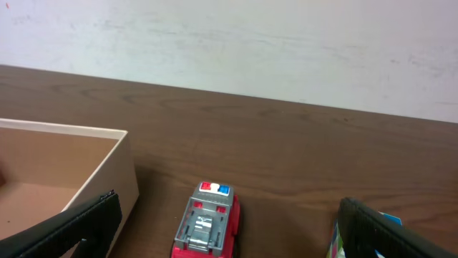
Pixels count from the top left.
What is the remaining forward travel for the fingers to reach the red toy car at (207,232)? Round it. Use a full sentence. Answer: Ignoring sideways offset, the red toy car at (207,232) is ahead of the fingertips along the gripper's pointing direction by 0.06 meters.
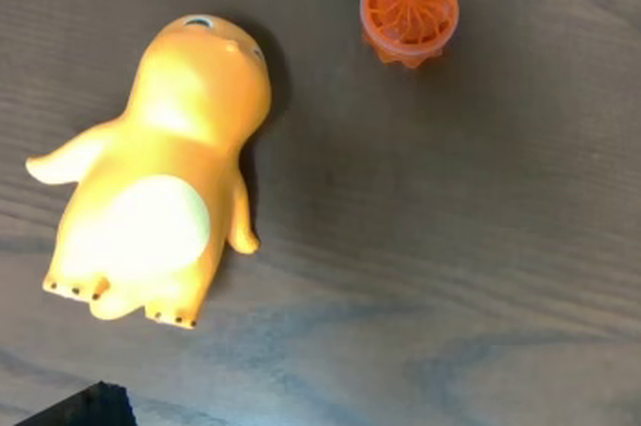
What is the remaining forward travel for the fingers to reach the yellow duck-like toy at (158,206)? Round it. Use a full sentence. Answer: Ignoring sideways offset, the yellow duck-like toy at (158,206) is ahead of the fingertips along the gripper's pointing direction by 0.14 meters.
